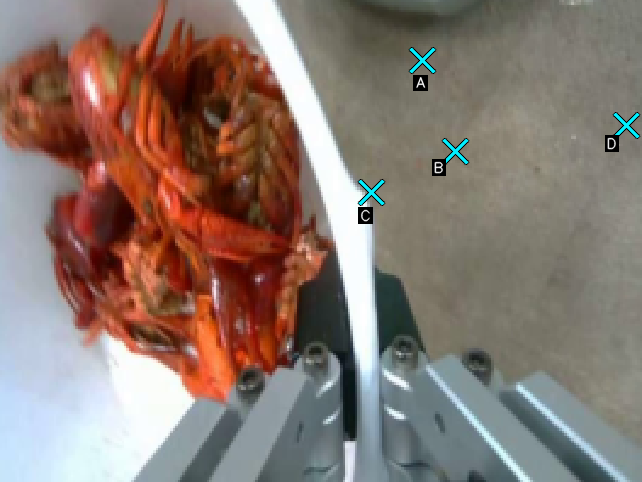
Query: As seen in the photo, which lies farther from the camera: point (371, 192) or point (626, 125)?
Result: point (371, 192)
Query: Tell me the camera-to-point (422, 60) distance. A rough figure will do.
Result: 65 cm
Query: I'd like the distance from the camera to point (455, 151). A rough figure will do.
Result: 65 cm
